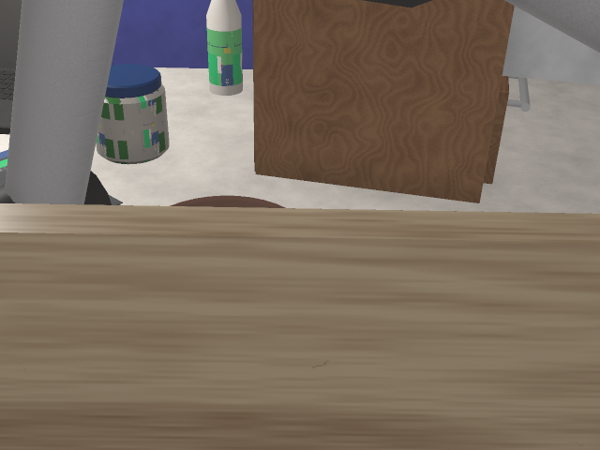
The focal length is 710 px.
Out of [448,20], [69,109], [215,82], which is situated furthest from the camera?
[215,82]

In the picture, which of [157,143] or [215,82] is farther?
[215,82]

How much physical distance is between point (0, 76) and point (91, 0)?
0.884 metres

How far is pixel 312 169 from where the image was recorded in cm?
81.9

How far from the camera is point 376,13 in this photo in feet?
2.341

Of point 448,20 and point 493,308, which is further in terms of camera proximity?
point 448,20

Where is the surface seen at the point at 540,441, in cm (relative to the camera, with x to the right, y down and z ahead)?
(10.0, 9.0, 29.3)

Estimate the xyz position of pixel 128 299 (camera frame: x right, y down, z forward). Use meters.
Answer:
(-0.062, 0.027, 0.255)

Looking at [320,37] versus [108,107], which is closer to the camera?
[320,37]

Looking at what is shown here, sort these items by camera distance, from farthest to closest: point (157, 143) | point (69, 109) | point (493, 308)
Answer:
point (157, 143) > point (69, 109) > point (493, 308)

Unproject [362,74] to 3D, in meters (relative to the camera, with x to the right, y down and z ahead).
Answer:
(0.066, -0.159, 0.749)

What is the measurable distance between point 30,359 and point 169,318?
0.058m

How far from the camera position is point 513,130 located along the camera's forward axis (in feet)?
3.186

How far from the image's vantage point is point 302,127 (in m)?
0.796

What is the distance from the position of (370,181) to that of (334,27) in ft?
0.588

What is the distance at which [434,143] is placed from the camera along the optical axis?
2.522ft

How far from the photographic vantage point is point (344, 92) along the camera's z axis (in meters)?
0.763

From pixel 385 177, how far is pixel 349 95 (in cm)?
10.5

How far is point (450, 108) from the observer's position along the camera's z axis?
0.745 meters

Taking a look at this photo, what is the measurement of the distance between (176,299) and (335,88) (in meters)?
0.544

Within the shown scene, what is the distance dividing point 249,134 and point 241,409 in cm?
68.6

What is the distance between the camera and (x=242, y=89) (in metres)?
1.077

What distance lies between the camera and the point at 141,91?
2.670 feet
